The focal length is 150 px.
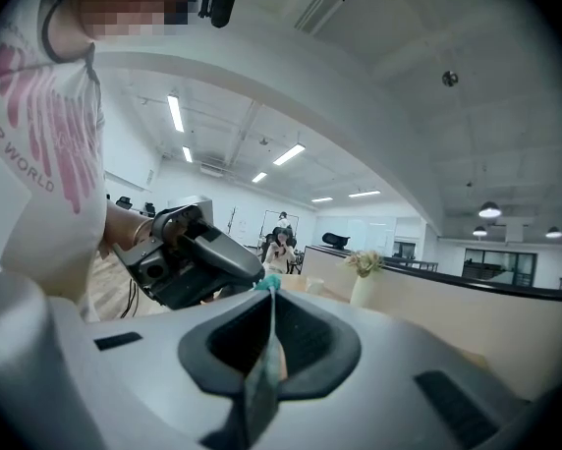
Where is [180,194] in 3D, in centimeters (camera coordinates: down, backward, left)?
(-114.7, -488.7, 384.7)

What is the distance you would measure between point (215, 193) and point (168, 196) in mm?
1868

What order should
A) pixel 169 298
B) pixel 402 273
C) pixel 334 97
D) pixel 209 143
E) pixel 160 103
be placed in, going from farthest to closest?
pixel 209 143 > pixel 160 103 > pixel 334 97 > pixel 402 273 > pixel 169 298

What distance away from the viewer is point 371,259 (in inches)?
24.21

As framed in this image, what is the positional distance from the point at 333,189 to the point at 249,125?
375.5 centimetres

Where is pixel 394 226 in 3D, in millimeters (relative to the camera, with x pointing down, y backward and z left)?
(91, -4104, -3620)

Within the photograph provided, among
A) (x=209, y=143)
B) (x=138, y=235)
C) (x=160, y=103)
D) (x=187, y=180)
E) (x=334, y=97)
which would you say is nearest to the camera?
(x=138, y=235)

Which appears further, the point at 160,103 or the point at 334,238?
the point at 160,103

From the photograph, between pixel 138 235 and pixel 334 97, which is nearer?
pixel 138 235

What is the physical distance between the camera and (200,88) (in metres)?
1.995

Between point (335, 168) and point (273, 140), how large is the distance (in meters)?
2.049

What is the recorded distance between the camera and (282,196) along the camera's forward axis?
19.771 feet

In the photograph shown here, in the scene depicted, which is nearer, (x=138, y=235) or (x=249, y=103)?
(x=138, y=235)

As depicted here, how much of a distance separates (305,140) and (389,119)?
1987mm

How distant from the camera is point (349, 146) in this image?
4.844ft

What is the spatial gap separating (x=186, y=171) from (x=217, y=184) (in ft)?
4.498

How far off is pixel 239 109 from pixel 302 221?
4383 mm

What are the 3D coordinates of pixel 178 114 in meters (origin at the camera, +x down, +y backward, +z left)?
(-2.401, -2.317, 2.242)

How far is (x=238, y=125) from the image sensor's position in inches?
122.06

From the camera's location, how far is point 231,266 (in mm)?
127

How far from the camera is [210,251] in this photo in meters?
0.130

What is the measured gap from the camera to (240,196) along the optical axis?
18.421 ft

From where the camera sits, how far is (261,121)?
2864mm
